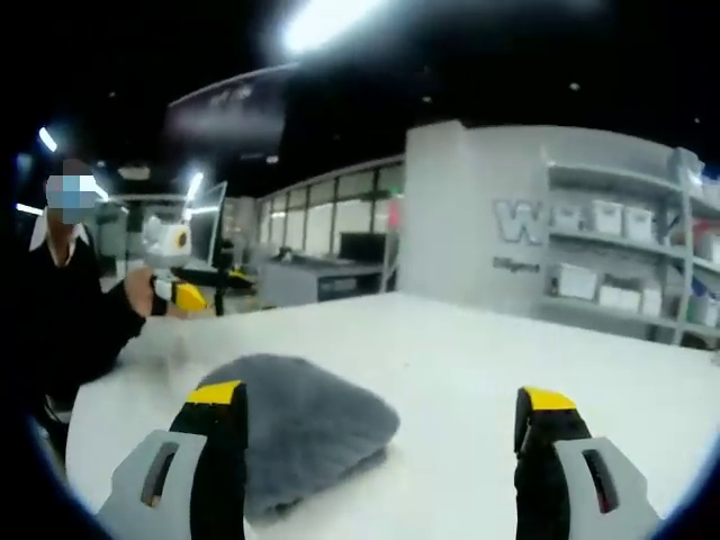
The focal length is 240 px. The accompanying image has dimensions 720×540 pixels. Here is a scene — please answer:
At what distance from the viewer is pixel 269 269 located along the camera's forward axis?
2643 mm

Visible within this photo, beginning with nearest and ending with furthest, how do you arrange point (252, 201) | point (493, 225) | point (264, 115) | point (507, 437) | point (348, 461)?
point (348, 461) < point (507, 437) < point (264, 115) < point (493, 225) < point (252, 201)

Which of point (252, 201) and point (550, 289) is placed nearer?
point (550, 289)

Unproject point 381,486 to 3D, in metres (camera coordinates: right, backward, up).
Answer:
(0.005, -0.160, -0.190)

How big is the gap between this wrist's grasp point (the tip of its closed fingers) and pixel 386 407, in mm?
115

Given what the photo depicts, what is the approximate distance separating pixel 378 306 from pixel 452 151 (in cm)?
242.7

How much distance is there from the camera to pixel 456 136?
7.748 feet

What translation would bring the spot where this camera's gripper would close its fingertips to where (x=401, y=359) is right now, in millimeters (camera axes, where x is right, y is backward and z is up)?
(37, -319, -97)

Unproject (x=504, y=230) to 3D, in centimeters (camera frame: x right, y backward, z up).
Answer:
(136.7, -224.5, 54.7)

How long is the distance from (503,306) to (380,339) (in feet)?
7.30

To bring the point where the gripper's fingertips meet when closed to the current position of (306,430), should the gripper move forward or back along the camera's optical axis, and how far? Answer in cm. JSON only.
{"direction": "forward", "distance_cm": 4.0}

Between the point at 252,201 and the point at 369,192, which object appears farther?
the point at 252,201

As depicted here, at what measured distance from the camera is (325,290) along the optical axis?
2.31m

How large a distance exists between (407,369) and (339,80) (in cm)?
293.9

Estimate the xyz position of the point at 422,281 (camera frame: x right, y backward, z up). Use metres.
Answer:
(0.554, -2.831, -0.006)

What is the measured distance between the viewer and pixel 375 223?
12.922 ft

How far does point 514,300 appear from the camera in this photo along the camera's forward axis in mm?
2222

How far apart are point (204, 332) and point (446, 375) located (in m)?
0.54

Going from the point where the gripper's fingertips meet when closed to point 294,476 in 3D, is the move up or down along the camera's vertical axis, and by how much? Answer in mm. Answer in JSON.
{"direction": "down", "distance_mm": 88}

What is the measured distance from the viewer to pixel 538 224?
199.8cm

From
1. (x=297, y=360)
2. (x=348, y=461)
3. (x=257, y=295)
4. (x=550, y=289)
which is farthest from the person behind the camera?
(x=257, y=295)

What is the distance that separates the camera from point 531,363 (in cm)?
41.1

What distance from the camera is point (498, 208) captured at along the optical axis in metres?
2.26

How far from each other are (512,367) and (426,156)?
2797 millimetres

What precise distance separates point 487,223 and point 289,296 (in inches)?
90.57

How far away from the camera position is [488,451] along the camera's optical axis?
197 mm

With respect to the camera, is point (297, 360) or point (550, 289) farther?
point (550, 289)
